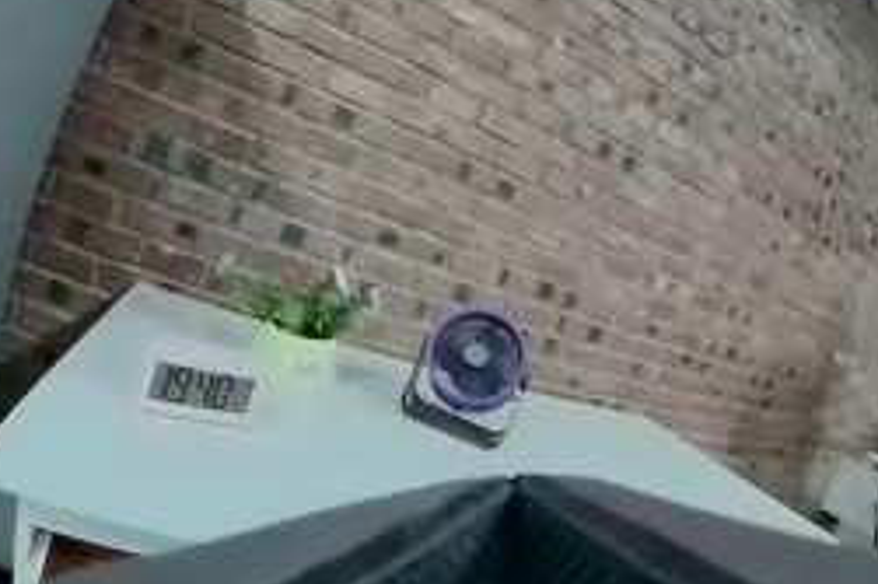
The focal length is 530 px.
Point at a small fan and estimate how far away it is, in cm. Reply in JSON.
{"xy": [470, 379], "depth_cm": 73.4}
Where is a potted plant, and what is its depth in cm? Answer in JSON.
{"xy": [306, 316], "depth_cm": 69.3}
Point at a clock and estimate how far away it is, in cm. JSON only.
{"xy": [190, 379], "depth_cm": 47.5}
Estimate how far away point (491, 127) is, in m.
1.045
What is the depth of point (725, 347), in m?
1.456
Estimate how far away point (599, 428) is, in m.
1.065
